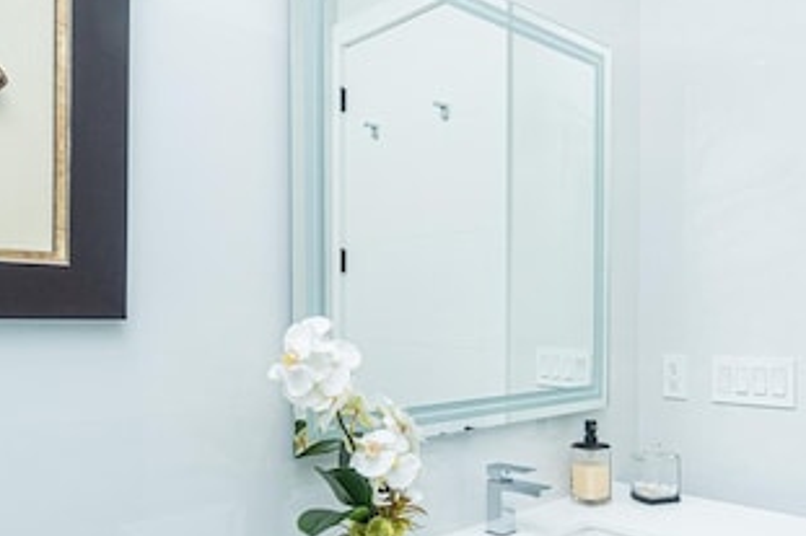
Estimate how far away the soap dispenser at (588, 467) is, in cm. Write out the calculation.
Edge pixels: (591, 418), (590, 505)
True span ~ 18.5 cm
Span in pixels = sqrt((591 - 590)**2 + (505 - 418)**2) = 87 px
Focal length ~ 730 px
Distance = focal length * true span / span in pixels = 730 * 18.5 / 87 = 155.2 cm
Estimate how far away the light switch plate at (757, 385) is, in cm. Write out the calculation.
Edge pixels: (709, 381), (796, 383)
True span ~ 19.0 cm
Span in pixels = sqrt((796 - 709)**2 + (383 - 381)**2) = 87 px
Distance = focal length * true span / span in pixels = 730 * 19.0 / 87 = 159.4 cm
